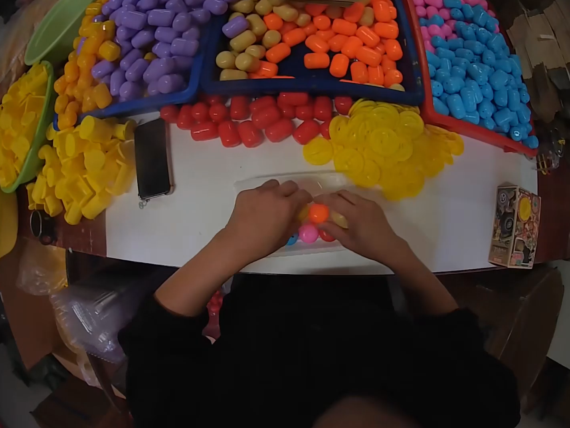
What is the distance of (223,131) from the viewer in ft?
1.28

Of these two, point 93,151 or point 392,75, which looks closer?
point 93,151

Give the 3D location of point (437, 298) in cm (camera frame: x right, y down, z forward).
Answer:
(22.8, 12.8, 30.2)

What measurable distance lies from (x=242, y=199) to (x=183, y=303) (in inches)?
5.84

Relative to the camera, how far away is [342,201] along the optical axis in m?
0.32

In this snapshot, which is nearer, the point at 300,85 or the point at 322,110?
the point at 300,85

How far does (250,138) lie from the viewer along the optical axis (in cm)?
39.1

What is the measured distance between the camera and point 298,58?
39.4 centimetres

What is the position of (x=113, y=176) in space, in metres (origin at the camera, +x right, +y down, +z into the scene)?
(-0.325, -0.071, 0.378)

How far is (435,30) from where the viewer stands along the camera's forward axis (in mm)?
344

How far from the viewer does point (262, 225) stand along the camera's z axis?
0.895 ft

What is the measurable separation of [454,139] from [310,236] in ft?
1.18

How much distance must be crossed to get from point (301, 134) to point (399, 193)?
20.5 centimetres

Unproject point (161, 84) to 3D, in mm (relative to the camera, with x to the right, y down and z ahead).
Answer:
(-197, -203, 311)

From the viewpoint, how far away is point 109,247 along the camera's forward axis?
416 mm

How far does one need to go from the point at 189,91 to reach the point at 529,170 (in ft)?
2.69

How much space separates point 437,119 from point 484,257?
0.34 meters

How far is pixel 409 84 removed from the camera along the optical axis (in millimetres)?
351

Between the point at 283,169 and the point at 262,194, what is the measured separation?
140 millimetres

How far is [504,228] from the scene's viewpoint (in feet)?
1.24
